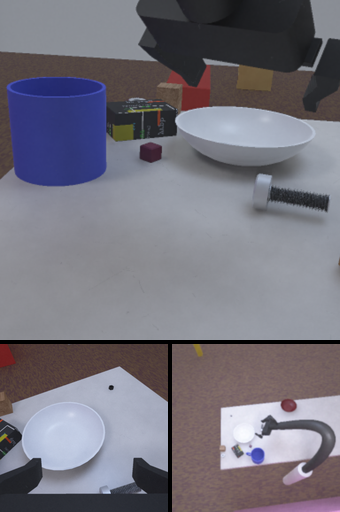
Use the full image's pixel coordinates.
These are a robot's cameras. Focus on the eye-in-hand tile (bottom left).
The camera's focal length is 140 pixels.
The nearer to the camera, of the bowl near (63, 435) and the bolt near (121, 489), is the bolt.
Of the spot at (91, 360) and the block near (0, 404), the one nearer the lens is the block near (0, 404).
The nut near (111, 387) is at a depth of 0.387m.
In this photo, of the spot at (43, 478) and the spot at (163, 362), the one closer to the camera is the spot at (43, 478).
Measured from the camera, the spot at (162, 458) is 0.255m away.
